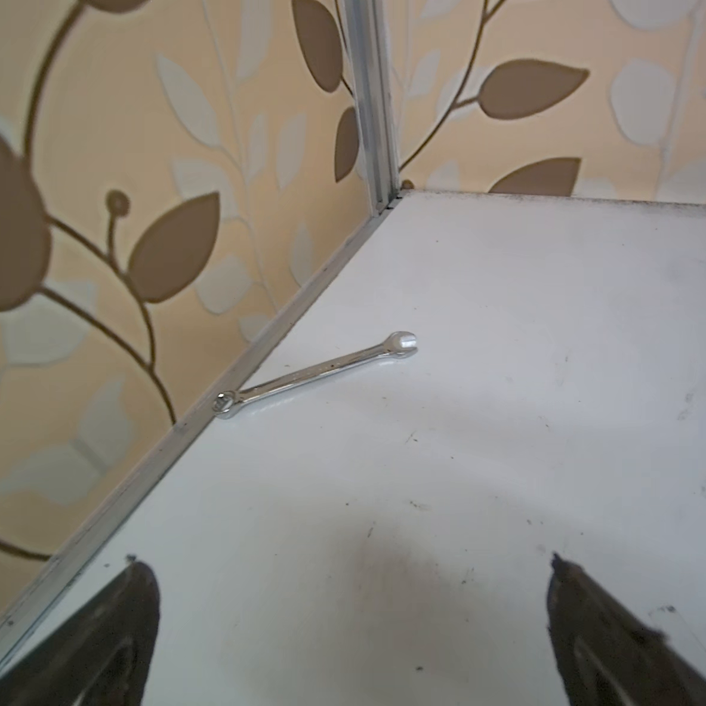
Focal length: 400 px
[request] left or right to line up w/ the chrome wrench located at column 314, row 375? Use a full sentence.
[reply] Compared with the jaws, the chrome wrench located at column 314, row 375 is off to the left.
[request] if the hand moves 300 mm straight ahead, does it still fall short of the chrome wrench located at column 314, row 375
[reply] No.
